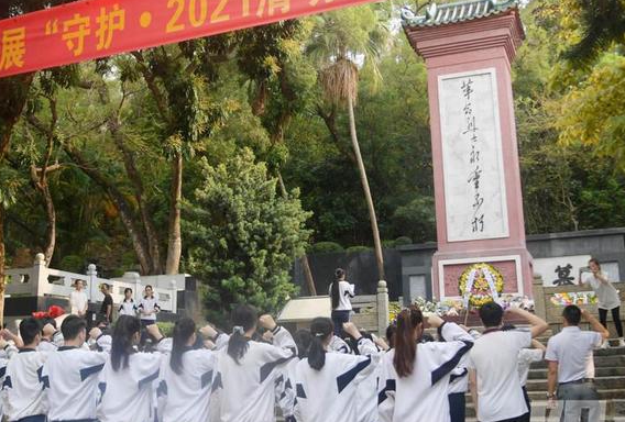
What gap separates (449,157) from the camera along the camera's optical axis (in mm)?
13641

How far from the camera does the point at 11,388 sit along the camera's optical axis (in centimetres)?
543

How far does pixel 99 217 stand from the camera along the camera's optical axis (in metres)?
22.2

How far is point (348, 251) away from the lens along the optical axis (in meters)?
21.3

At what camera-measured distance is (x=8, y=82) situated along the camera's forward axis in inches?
405

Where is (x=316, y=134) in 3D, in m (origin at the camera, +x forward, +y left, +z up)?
(24.28, -0.12, 2.39)

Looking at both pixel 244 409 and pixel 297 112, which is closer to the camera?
pixel 244 409

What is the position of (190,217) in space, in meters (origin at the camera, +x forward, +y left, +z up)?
(16.40, 2.57, -0.13)

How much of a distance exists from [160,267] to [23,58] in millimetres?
13263

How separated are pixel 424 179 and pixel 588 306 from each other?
37.4 ft

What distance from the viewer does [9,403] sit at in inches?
214

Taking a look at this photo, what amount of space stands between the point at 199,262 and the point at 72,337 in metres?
10.2

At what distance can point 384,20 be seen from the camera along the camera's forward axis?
22.4 metres

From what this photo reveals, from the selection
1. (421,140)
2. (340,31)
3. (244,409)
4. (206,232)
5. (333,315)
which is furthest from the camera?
(421,140)

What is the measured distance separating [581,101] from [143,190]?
10489 mm

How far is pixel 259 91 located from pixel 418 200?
24.2 ft

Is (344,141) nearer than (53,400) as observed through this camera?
No

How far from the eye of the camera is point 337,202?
23909 millimetres

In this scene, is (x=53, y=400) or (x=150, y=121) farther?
(x=150, y=121)

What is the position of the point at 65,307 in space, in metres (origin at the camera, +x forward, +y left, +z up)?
(13.92, 4.45, -1.73)

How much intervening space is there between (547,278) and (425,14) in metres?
7.38

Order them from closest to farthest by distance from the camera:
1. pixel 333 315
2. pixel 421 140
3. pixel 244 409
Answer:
pixel 244 409 < pixel 333 315 < pixel 421 140

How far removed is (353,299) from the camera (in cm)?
1493
